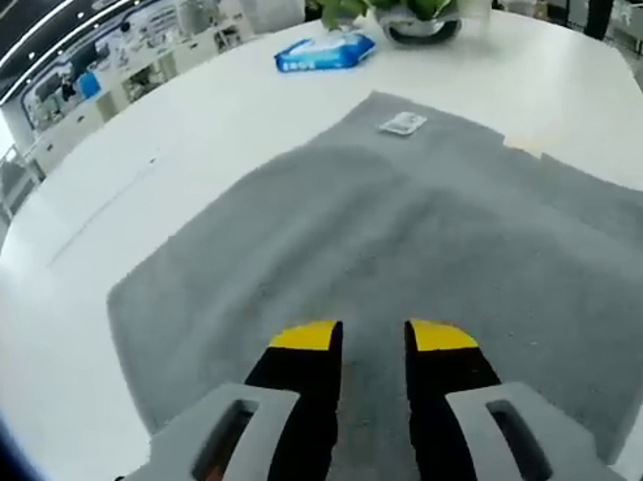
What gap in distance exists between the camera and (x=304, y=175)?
237mm

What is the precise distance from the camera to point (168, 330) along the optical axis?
172mm

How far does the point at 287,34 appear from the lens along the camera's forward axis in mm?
726

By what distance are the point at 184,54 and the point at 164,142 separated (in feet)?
7.288

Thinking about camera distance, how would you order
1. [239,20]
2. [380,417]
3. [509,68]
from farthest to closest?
[239,20] → [509,68] → [380,417]

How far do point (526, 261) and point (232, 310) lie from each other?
19.4cm

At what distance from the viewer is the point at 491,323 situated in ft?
0.424

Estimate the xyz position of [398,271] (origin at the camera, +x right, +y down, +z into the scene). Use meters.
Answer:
(0.046, 0.020, 0.164)

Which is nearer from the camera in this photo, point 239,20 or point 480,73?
point 480,73

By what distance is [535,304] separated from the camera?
126 mm

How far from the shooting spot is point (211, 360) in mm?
154

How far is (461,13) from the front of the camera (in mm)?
355

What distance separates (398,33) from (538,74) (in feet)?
0.925

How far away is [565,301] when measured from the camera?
0.119 meters

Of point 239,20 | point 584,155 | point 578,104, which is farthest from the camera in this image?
point 239,20

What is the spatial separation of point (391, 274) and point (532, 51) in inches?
25.93

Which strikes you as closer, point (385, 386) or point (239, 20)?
point (385, 386)

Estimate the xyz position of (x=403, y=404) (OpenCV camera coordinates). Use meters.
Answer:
(0.037, 0.085, 0.118)

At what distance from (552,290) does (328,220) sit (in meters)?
0.163

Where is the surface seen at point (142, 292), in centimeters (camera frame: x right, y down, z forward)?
(-15.5, 4.9, 19.9)

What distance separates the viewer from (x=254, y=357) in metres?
0.151

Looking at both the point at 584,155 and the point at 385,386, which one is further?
the point at 584,155

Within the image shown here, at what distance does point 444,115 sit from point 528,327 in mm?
236
